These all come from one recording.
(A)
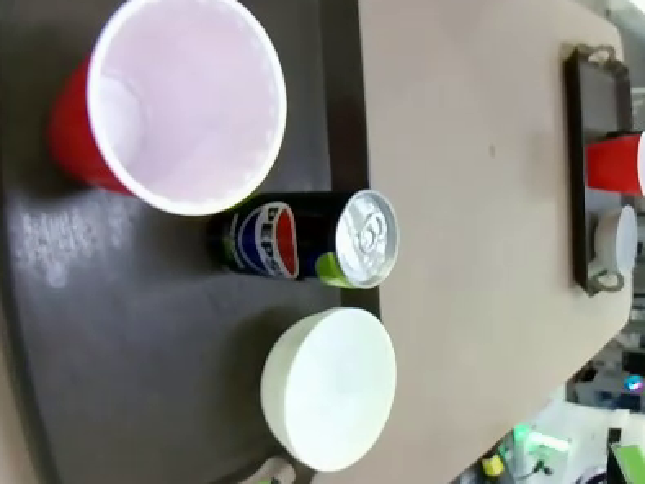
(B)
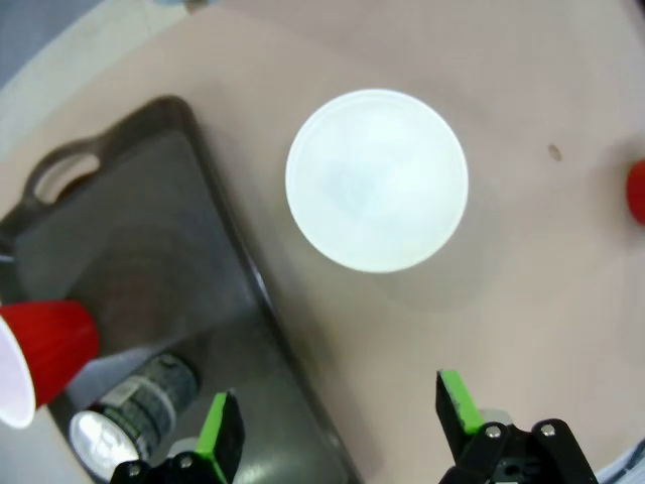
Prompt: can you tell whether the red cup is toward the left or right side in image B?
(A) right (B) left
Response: B

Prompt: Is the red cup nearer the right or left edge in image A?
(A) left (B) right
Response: B

